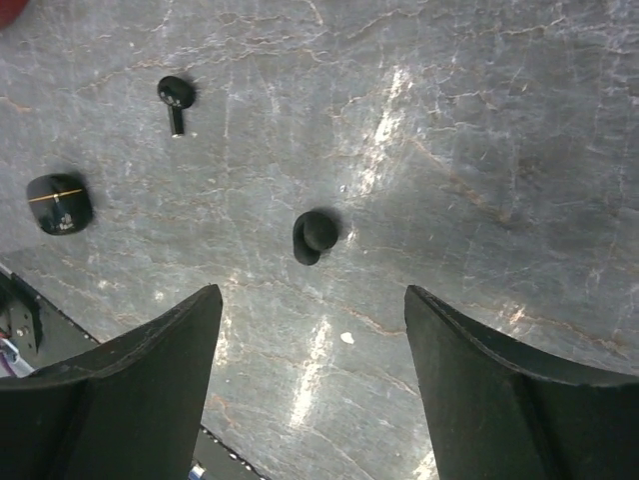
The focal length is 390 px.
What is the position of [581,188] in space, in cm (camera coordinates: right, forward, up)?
(9.0, 13.1, 1.8)

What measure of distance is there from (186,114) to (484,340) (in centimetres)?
18.7

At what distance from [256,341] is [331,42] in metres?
0.169

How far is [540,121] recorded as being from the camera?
5.18 inches

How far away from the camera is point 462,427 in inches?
3.62

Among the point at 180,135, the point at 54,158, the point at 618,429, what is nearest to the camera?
the point at 618,429

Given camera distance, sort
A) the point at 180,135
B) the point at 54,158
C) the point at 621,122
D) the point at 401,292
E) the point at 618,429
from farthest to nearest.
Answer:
the point at 54,158, the point at 180,135, the point at 401,292, the point at 621,122, the point at 618,429

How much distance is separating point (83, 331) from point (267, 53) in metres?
0.312

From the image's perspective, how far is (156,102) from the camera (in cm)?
22.0

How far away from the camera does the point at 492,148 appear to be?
0.464 feet

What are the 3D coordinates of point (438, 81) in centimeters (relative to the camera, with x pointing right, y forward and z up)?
(4.5, 14.4, 5.9)

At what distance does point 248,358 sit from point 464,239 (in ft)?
0.514

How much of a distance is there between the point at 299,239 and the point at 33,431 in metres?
0.140

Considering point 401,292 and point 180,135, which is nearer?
point 401,292

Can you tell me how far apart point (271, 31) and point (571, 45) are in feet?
0.382

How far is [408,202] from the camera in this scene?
0.164 metres

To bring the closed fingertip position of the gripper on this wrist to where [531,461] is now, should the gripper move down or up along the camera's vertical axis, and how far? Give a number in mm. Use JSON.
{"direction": "down", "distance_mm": 17}

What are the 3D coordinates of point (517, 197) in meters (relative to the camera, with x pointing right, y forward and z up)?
(0.073, 0.142, 0.016)

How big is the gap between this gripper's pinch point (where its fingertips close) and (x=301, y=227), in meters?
0.046

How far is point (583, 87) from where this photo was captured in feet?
0.404

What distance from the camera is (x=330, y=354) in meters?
0.211

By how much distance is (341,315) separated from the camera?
0.199 metres

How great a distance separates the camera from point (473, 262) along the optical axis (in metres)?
0.158

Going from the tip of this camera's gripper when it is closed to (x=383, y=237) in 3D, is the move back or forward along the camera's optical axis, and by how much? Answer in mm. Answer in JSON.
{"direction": "forward", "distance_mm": 25}

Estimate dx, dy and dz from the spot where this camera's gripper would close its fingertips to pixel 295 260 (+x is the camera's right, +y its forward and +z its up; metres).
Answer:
(-0.010, 0.055, 0.011)
